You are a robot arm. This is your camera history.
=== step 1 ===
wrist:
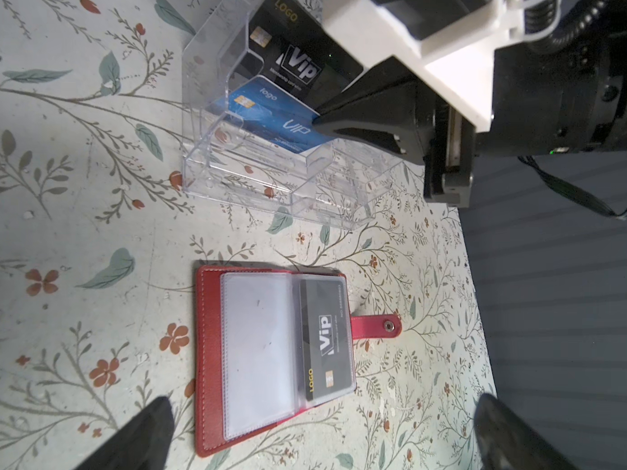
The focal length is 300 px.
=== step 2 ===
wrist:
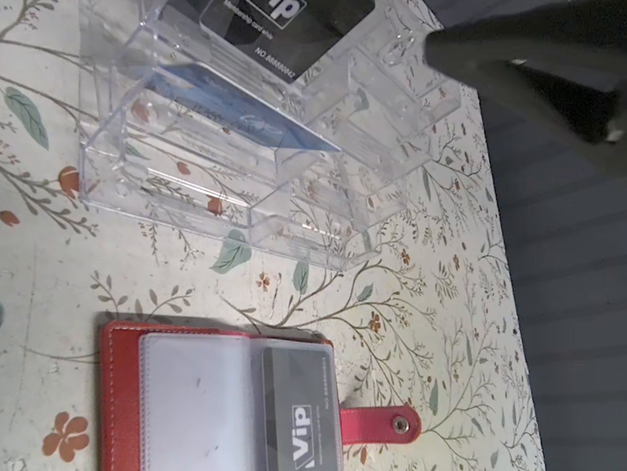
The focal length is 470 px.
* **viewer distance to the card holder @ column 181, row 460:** 0.184m.
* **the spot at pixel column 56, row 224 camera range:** 0.180m.
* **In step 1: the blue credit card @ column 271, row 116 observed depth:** 0.217m.
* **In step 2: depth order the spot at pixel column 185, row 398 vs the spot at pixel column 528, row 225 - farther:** The spot at pixel column 528, row 225.
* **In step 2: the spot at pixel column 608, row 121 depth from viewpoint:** 0.153m.
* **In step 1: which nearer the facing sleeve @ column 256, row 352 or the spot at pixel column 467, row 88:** The spot at pixel column 467, row 88.
